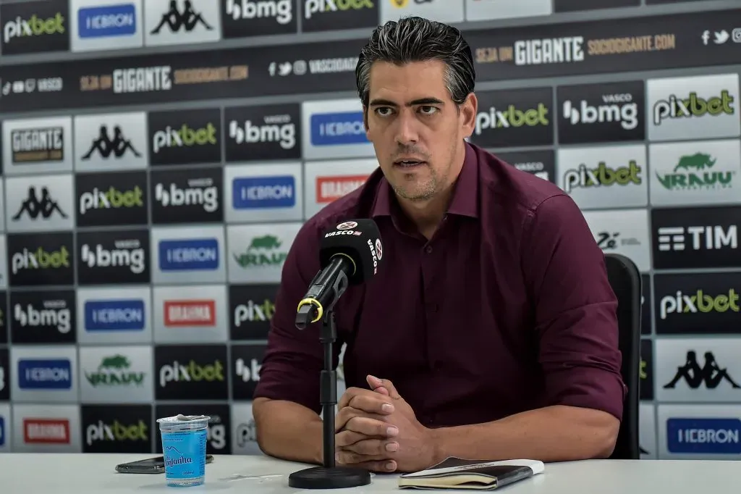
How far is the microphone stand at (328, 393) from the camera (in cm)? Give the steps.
Edge pixels: (329, 312), (329, 488)
True size across the line of sight ≈ 18.9 cm
Size in pixels = 488 − 312 = 176 px
Focal length ≈ 3290 px
Depth = focal length × true size ÷ size in pixels = 3290 × 18.9 ÷ 176 = 353.3 cm
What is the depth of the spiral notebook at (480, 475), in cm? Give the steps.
Edge pixels: (404, 474), (532, 476)
True size across the line of sight ≈ 13.8 cm
Size in pixels = √((532 − 404)² + (476 − 474)²) = 128 px
Depth = focal length × true size ÷ size in pixels = 3290 × 13.8 ÷ 128 = 354.7 cm
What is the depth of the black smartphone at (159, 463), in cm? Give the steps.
Edge pixels: (118, 472), (212, 455)
True size across the line of sight ≈ 10.7 cm
Size in pixels = √((212 − 118)² + (472 − 455)²) = 96 px
Depth = focal length × true size ÷ size in pixels = 3290 × 10.7 ÷ 96 = 366.7 cm
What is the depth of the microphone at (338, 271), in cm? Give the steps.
Edge pixels: (354, 219), (317, 322)
True size across the line of sight ≈ 11.8 cm
Size in pixels = √((354 − 317)² + (322 − 219)²) = 109 px
Depth = focal length × true size ÷ size in pixels = 3290 × 11.8 ÷ 109 = 356.2 cm
